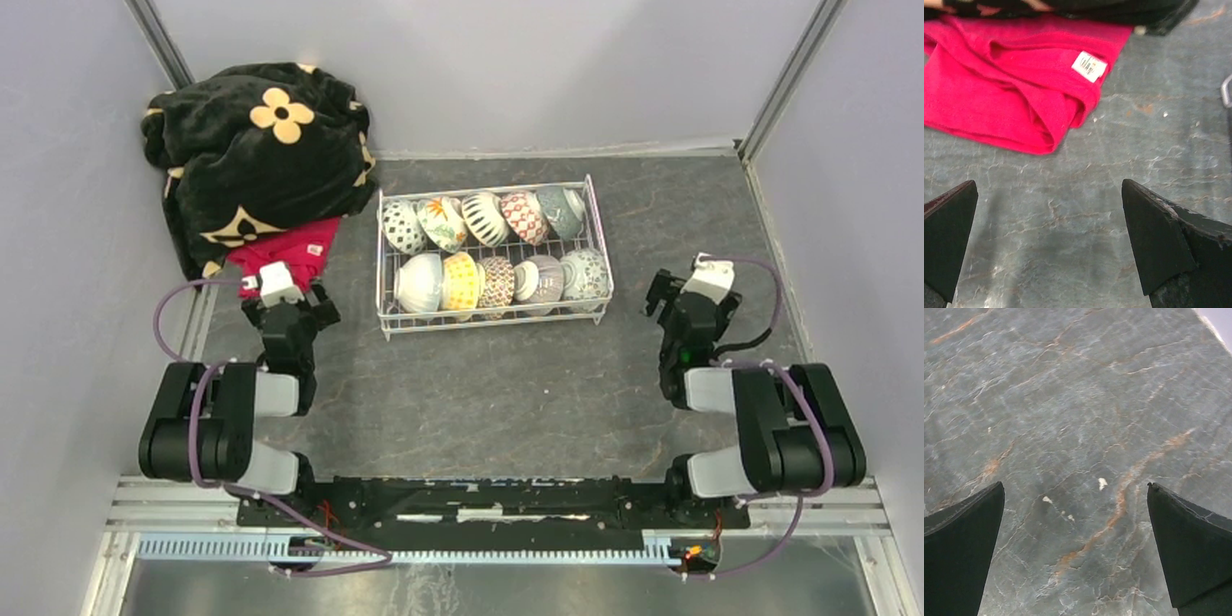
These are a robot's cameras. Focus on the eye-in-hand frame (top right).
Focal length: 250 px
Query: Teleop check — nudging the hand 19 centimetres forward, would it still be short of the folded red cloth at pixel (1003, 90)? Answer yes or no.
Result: no
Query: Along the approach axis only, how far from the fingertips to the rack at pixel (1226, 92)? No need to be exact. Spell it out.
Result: thirteen centimetres
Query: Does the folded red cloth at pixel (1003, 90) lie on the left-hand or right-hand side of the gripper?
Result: left
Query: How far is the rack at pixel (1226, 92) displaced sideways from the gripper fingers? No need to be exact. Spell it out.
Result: right nineteen centimetres
